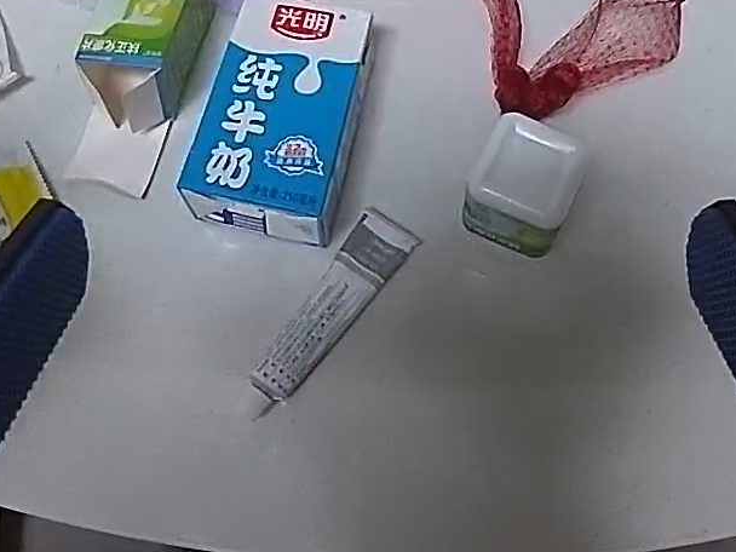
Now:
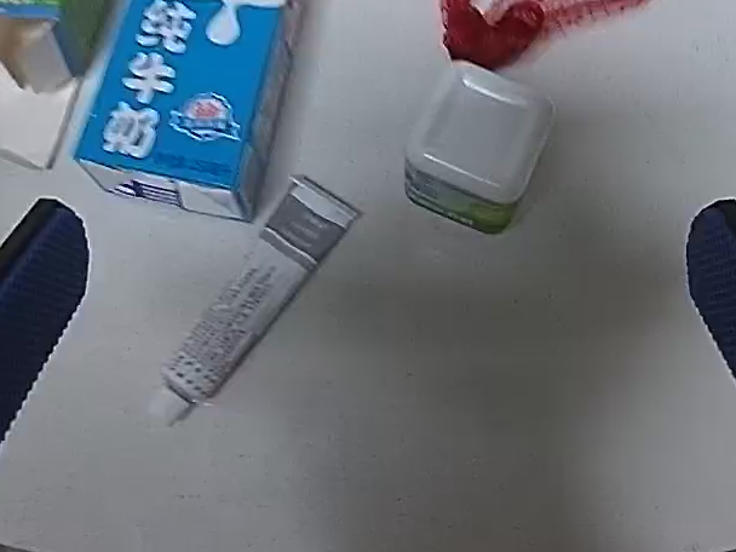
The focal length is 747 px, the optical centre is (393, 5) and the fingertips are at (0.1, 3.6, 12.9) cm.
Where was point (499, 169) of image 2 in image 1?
[545, 200]
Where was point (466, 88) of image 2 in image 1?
[517, 134]
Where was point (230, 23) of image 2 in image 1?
[313, 76]
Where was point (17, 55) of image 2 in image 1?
[119, 98]
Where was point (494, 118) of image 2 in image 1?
[541, 158]
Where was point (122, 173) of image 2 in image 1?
[216, 202]
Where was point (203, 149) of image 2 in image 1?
[293, 182]
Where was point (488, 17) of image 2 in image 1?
[532, 75]
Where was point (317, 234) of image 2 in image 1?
[384, 257]
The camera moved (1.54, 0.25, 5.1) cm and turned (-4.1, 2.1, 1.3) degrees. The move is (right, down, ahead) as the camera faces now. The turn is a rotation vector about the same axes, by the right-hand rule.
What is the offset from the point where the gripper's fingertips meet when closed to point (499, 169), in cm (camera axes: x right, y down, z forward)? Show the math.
In image 1: (545, 200)
Lens distortion: too large to triangulate
Estimated depth ≈ 22.5 cm
Right of the camera ≈ 3.3 cm
Down from the camera ≈ 5.1 cm
Offset = (right, down, depth) − fingertips = (3.3, 5.1, 22.5) − (0.1, 3.6, 12.9) = (3.2, 1.5, 9.6) cm
Would closing now pinch that exact spot? no
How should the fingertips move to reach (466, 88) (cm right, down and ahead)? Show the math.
In image 1: (517, 134)
Lens distortion: too large to triangulate
Estimated depth ≈ 23.9 cm
Right of the camera = (x − centre x) × depth / focal length = (466 − 393) × 23.9 / 747 = 2.3 cm
Down from the camera = (y − centre y) × depth / focal length = (88 − 5) × 23.9 / 747 = 2.7 cm
Offset = (right, down, depth) − fingertips = (2.3, 2.7, 23.9) − (0.1, 3.6, 12.9) = (2.2, -0.9, 11.0) cm
Would closing now pinch that exact spot? no
